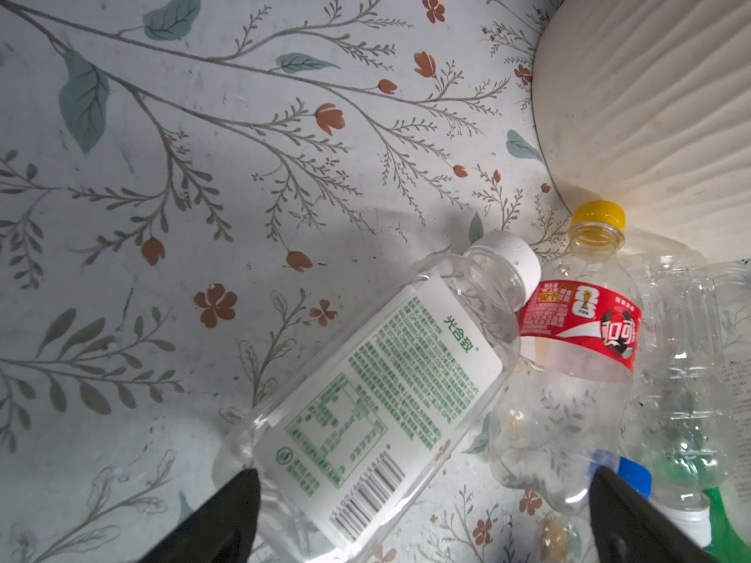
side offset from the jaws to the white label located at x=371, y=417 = 19 mm to the left
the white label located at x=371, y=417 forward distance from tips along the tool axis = 33 mm
